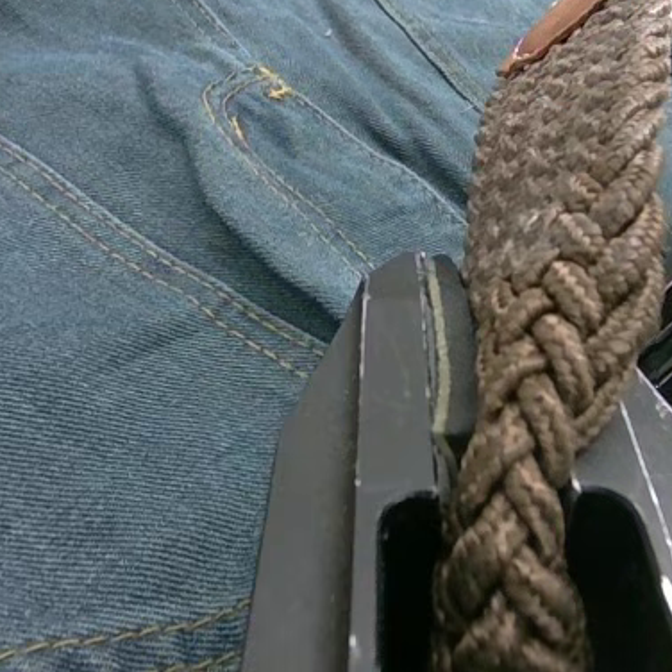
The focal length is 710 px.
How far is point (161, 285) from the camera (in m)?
0.184
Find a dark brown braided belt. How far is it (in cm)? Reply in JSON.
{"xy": [563, 281], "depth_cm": 6.1}
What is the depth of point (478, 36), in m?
0.335
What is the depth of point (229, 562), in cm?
14.0
